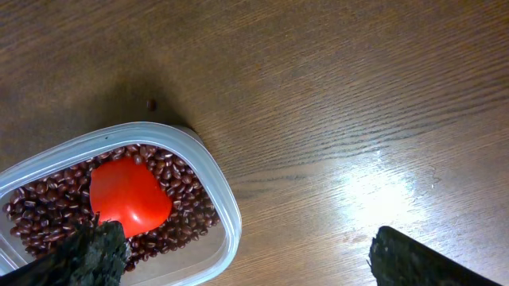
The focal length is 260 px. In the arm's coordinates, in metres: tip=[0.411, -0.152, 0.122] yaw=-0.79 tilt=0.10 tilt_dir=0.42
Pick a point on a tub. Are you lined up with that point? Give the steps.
Tub: pixel (219, 187)
Going straight down, the gripper lands at: (247, 133)
Error right in the image ≈ -0.017 m
Error up in the image ≈ -0.011 m
Image right, in the arm's axes = (cos(yaw), sin(yaw)) = (cos(-0.79), sin(-0.79)) = (0.704, -0.710)
Image up, in the arm's axes = (-sin(yaw), cos(yaw)) = (0.710, 0.704)
Move = error right × image right + error up × image up = -0.017 × (0.704, -0.710) + (-0.011) × (0.710, 0.704) = (-0.020, 0.004) m
New position = tip + move = (0.411, -0.152) + (-0.020, 0.004) = (0.391, -0.148) m
Distance to move = √((-0.020)² + 0.004²) = 0.02040 m
Lined up (within 0.02 m)? 0.02040 ≥ 0.02, so no
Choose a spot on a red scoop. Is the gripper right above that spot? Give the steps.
Red scoop: pixel (128, 195)
Going straight down, the gripper lands at: (247, 133)
Error right in the image ≈ -0.078 m
Error up in the image ≈ -0.025 m
Image right, in the arm's axes = (cos(yaw), sin(yaw)) = (cos(-0.79), sin(-0.79)) = (0.704, -0.710)
Image up, in the arm's axes = (-sin(yaw), cos(yaw)) = (0.710, 0.704)
Move = error right × image right + error up × image up = -0.078 × (0.704, -0.710) + (-0.025) × (0.710, 0.704) = (-0.073, 0.038) m
New position = tip + move = (0.411, -0.152) + (-0.073, 0.038) = (0.338, -0.114) m
Distance to move = √((-0.073)² + 0.038²) = 0.082 m
Lined up (within 0.02 m)? 0.082 ≥ 0.02, so no
